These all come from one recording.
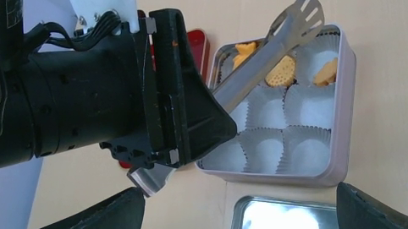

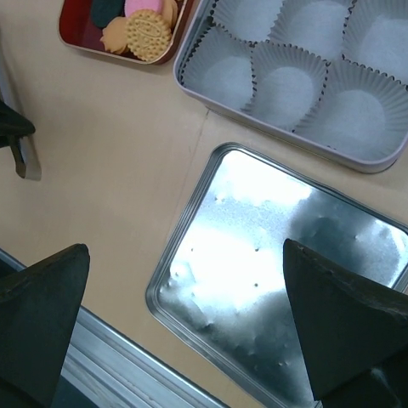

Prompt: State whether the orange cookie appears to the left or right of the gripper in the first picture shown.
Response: Right.

